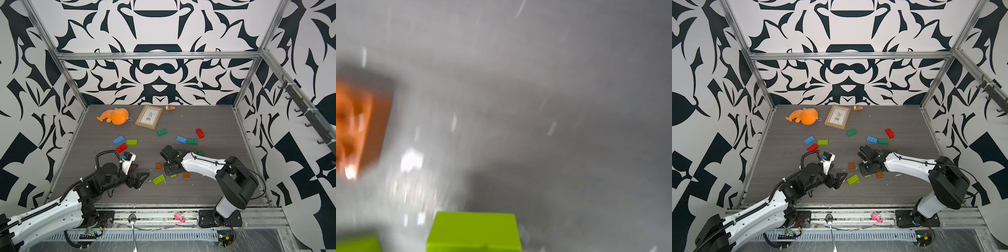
Taking 20 cm as the threshold, is point (459,195) beyond it from the camera?
=> No
Point (520,114) — depth? [cm] Answer in a sentence.
=> Its depth is about 10.7 cm.
What distance separates point (543,214) from the camera? [cm] Tell me briefly.
=> Estimated at 11.4 cm.
Estimate depth: point (509,162). [cm] Answer in a sentence.
=> The camera is 11.0 cm from point (509,162).
Length of the straight line joining point (459,195) and point (509,162)? [cm] Tell me briefly.
=> Around 2.9 cm, point to point.
